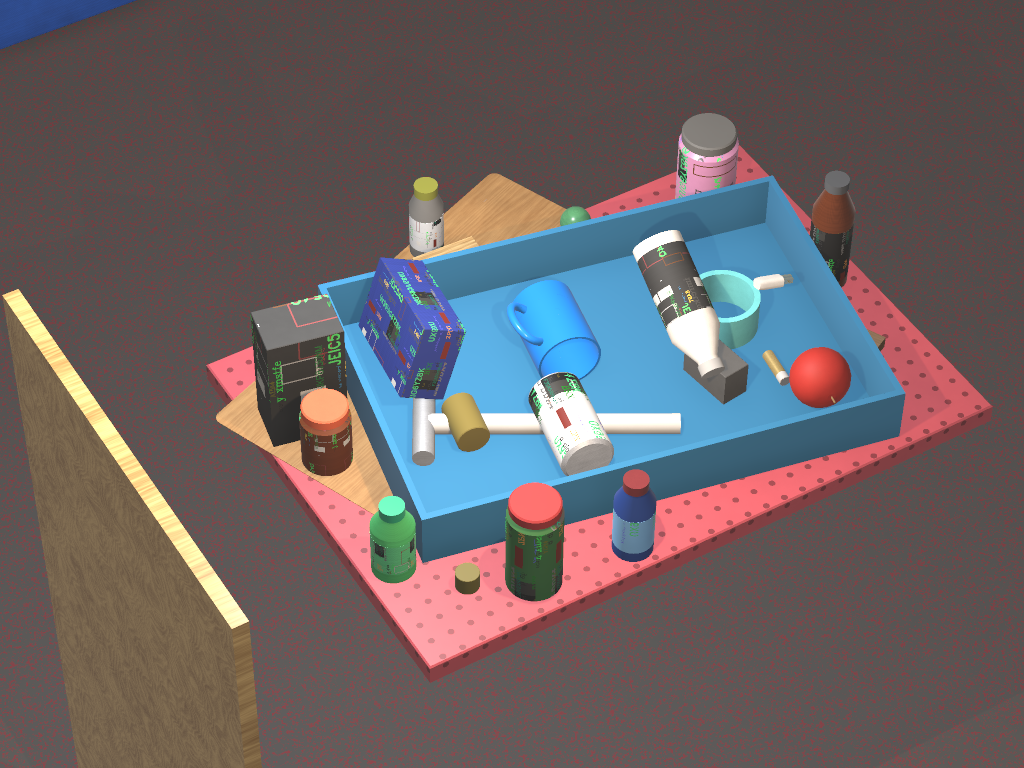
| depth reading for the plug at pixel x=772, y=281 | 12.2 ft. |
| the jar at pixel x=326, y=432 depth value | 11.6 ft. |
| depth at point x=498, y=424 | 11.8 ft. |
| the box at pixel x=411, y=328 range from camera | 11.7 ft. |
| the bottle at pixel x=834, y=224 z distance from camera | 12.2 ft. |
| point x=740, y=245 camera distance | 12.6 ft. |
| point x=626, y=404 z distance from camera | 12.0 ft. |
